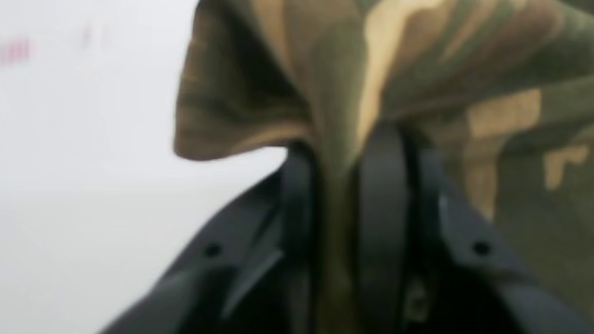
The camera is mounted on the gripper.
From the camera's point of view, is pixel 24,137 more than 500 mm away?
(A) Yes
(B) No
B
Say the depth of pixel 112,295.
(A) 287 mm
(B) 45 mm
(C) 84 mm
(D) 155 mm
A
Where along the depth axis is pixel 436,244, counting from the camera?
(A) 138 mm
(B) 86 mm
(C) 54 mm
B
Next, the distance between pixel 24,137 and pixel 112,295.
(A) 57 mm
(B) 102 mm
B
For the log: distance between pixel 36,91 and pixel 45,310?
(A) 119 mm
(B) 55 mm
A
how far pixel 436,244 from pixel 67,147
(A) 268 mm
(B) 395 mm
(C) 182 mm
A
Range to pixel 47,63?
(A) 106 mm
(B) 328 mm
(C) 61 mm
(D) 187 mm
B
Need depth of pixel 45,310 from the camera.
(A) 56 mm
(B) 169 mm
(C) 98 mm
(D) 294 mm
D
